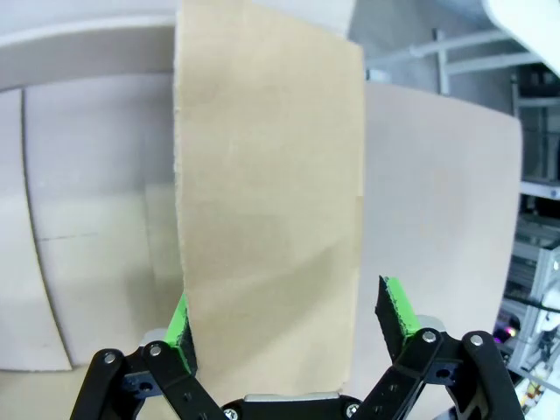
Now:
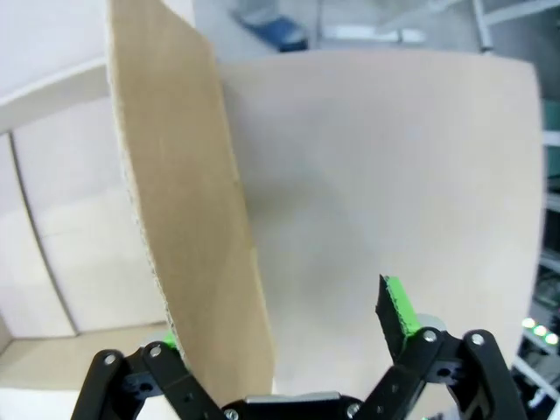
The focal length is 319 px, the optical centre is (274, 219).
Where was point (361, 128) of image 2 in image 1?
[408, 157]
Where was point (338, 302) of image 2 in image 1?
[365, 327]
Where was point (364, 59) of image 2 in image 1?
[416, 93]
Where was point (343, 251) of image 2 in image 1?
[378, 276]
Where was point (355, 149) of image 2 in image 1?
[401, 177]
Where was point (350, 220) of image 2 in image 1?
[388, 246]
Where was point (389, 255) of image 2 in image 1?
[414, 282]
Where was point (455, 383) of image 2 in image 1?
on the gripper
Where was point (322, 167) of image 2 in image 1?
[372, 190]
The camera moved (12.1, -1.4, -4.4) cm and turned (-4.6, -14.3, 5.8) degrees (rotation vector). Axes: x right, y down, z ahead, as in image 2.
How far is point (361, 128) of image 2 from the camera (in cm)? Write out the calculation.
Same point in image 1: (408, 157)
Lens distortion: too large to triangulate
Estimated depth ≈ 31.6 cm
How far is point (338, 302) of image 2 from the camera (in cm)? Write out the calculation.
Same point in image 1: (365, 327)
Lens distortion: too large to triangulate
Estimated depth ≈ 35.1 cm
